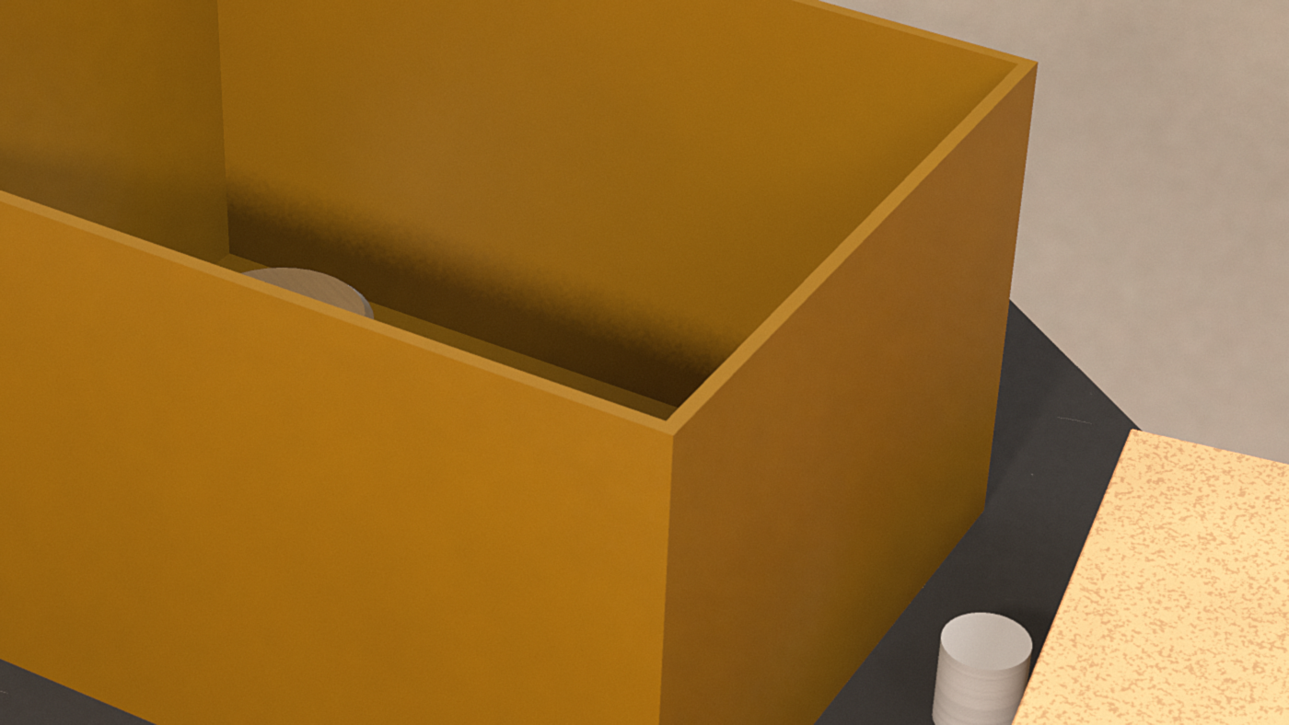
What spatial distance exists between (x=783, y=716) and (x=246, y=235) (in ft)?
1.40

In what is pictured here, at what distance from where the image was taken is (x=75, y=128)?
1.33 meters

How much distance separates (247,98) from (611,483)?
0.47 metres

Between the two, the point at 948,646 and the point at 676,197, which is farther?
the point at 676,197

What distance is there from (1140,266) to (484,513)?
226.3 cm

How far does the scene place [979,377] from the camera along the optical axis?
1264 mm

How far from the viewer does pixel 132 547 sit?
114.9 cm

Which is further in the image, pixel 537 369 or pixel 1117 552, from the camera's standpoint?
pixel 537 369

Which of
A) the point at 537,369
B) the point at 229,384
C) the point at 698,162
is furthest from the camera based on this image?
the point at 537,369

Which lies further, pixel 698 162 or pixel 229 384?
pixel 698 162

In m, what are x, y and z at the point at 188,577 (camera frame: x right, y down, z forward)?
(-0.170, 0.080, 1.141)

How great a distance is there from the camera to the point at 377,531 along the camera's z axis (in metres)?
1.08

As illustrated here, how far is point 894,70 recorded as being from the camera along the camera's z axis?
123.5 cm

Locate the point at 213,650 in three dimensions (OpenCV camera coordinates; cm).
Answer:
(-16.2, 10.8, 115.4)

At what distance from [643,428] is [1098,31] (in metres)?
2.77

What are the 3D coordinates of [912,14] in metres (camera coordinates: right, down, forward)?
(0.323, -0.419, 3.690)

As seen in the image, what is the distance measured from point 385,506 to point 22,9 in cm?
32.8

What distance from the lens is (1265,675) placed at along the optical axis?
1.09 metres

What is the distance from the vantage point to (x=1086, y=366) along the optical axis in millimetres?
3068

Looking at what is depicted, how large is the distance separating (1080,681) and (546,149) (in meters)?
0.39

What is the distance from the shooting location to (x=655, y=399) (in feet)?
4.54

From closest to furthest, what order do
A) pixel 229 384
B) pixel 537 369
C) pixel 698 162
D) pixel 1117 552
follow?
pixel 229 384
pixel 1117 552
pixel 698 162
pixel 537 369

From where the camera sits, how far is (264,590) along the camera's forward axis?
1123 mm
